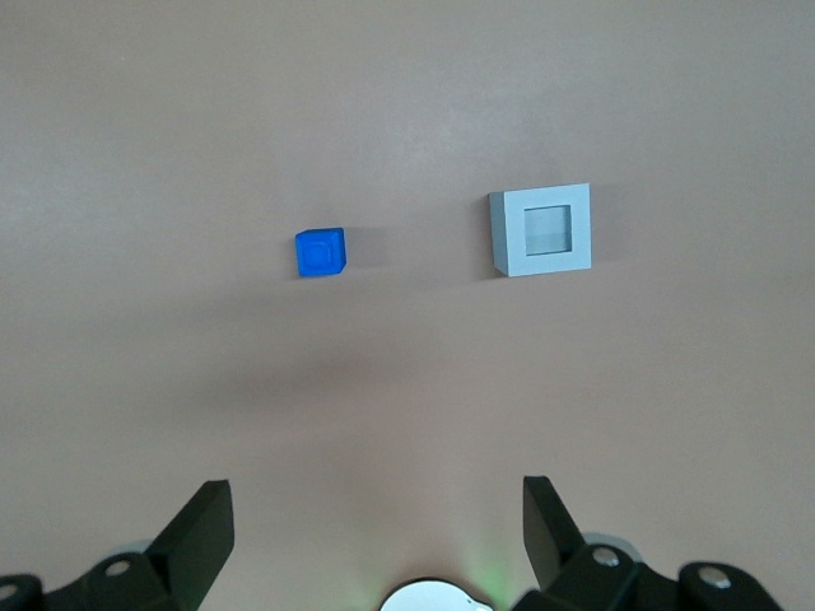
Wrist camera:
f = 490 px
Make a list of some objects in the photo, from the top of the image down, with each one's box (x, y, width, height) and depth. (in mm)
- blue cube: [489, 183, 102, 93]; 535 mm
- blue cube: [295, 228, 51, 48]; 513 mm

